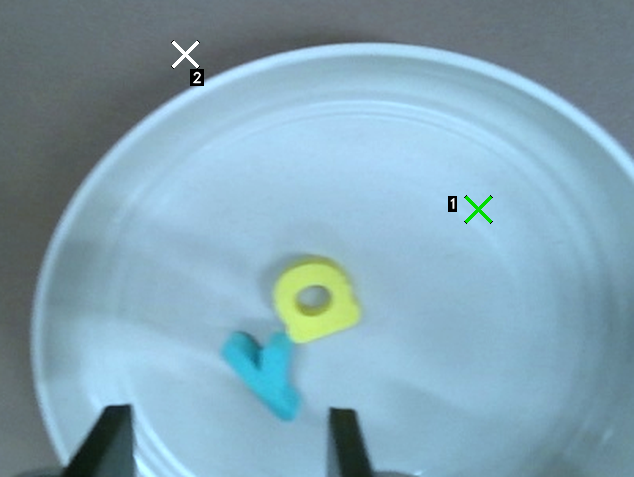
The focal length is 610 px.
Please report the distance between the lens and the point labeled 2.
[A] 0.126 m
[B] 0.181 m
B
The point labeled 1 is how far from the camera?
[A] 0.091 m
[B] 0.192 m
B
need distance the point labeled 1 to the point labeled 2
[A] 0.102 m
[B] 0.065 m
A
